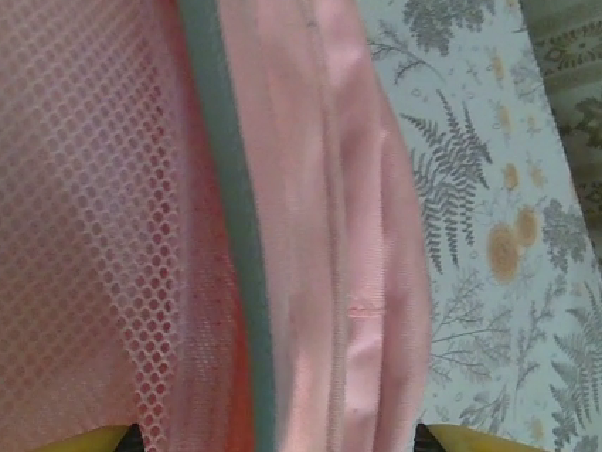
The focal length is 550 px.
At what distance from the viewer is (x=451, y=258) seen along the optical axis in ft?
1.13

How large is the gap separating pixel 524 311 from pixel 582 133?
0.707ft

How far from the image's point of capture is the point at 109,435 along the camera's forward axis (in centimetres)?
8.1

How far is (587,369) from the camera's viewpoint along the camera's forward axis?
0.46m

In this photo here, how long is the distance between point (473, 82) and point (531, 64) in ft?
0.30

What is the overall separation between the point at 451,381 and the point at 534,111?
0.23 metres

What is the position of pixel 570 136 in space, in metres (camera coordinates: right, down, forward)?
(0.252, -0.083, 0.533)

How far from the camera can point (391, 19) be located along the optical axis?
0.33 m

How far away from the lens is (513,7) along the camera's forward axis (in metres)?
0.43

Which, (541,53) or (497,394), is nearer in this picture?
(497,394)

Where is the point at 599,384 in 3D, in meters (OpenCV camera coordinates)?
(0.252, 0.134, 0.471)

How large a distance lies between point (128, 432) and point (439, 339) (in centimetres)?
27.1

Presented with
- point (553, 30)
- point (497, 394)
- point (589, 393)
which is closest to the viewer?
point (497, 394)

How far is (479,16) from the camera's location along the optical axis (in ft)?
1.30

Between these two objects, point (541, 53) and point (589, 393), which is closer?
point (589, 393)

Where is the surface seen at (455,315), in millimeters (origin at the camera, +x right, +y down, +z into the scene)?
(95, 55, 342)

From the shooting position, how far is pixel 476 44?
0.39 m

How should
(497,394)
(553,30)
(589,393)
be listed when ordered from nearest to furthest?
(497,394) → (589,393) → (553,30)

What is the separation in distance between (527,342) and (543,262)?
65 millimetres

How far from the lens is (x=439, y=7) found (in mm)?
365

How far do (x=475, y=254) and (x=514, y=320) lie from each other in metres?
0.06

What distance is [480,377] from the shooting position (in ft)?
1.16
